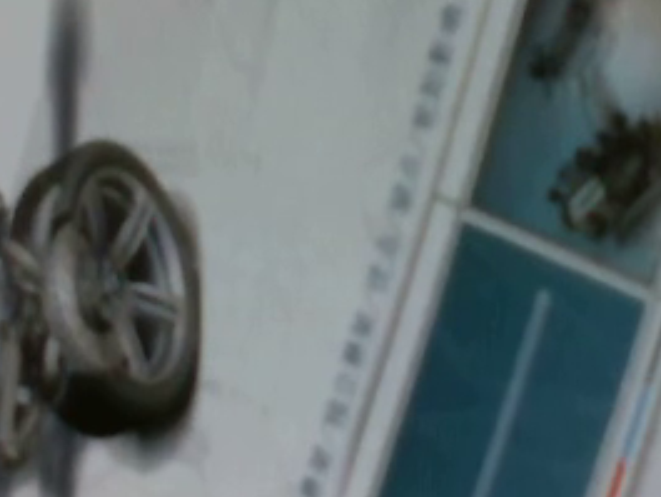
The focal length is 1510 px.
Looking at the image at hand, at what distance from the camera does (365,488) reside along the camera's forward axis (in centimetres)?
14.3

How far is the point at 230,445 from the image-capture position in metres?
0.15

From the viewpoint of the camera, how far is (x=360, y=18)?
14.6cm

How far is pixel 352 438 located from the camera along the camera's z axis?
144mm

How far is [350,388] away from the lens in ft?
0.47

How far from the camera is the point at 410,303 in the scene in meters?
0.14

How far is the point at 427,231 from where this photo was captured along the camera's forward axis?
0.14 m

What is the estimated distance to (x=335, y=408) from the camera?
0.15m

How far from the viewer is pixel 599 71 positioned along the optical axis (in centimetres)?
12.9
